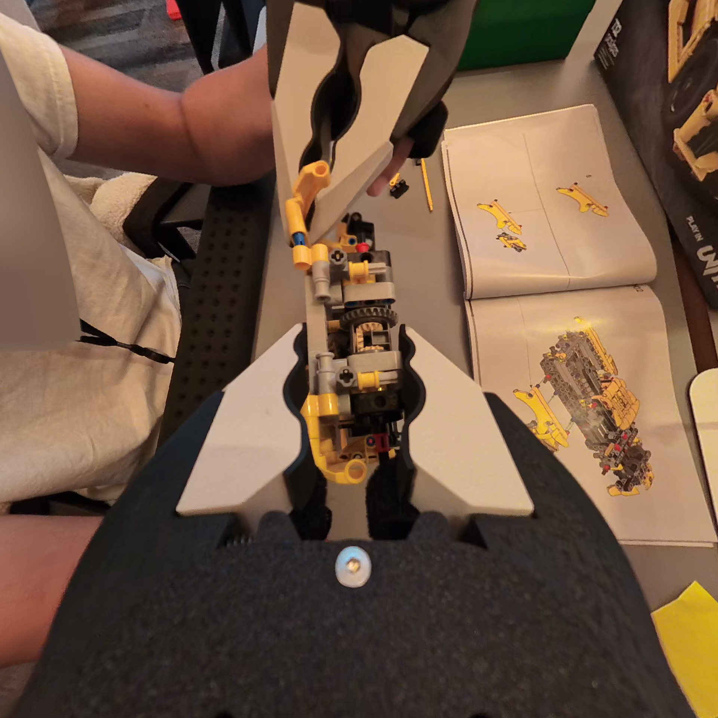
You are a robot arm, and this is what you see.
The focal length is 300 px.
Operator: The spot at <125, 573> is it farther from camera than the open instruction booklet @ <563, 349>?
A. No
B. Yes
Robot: A.
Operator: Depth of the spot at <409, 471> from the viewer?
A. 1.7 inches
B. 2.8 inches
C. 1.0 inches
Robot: B.
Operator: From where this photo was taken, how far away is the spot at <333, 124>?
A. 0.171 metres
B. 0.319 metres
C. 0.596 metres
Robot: A.
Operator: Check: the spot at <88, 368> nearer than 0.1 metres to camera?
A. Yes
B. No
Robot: B.
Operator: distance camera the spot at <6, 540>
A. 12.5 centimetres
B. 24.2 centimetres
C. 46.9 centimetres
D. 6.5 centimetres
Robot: B.
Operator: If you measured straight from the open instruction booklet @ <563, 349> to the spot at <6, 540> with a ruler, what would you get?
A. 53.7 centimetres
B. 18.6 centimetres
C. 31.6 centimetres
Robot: A.
